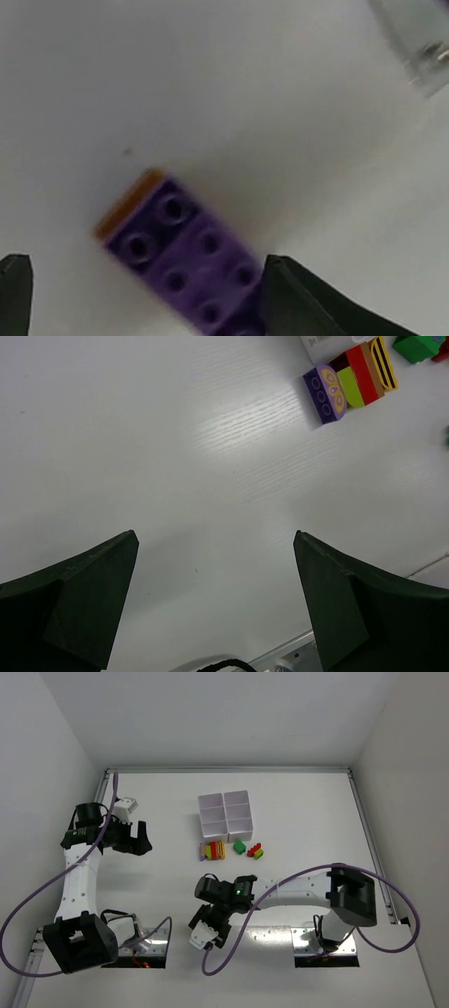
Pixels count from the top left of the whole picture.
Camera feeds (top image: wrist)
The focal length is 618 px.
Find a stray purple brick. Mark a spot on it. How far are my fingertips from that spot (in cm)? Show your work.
Where the fingertips would meet: pixel (145, 277), depth ~ 14.9 cm
Stray purple brick: pixel (193, 271), depth ~ 20.2 cm
Ahead = object depth - fingertip depth = 20.2 - 14.9 = 5.3 cm
Right of the fingertips ~ 1.5 cm
Down from the fingertips ~ 0.6 cm
Distance = sqrt(ahead**2 + right**2 + down**2) = sqrt(5.3**2 + 1.5**2 + 0.6**2) = 5.5 cm
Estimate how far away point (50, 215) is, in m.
0.214
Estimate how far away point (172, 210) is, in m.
0.203
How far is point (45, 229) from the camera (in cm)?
21.5
